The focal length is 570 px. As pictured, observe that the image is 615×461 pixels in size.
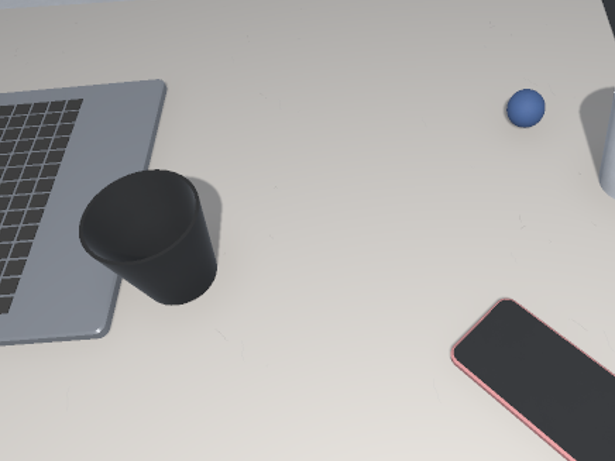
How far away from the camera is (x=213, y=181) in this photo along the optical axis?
578mm

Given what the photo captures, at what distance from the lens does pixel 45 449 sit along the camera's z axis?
444mm

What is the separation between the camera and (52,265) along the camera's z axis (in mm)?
534

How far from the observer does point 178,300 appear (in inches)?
19.33

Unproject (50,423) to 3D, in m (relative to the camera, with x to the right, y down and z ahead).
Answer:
(-0.193, 0.148, 0.456)

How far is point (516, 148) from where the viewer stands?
1.752 feet

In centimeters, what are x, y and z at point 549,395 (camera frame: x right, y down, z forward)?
(17.3, 11.8, 38.2)

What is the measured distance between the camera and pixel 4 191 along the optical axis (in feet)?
1.968

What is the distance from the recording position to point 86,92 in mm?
674

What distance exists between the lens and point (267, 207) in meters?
0.545
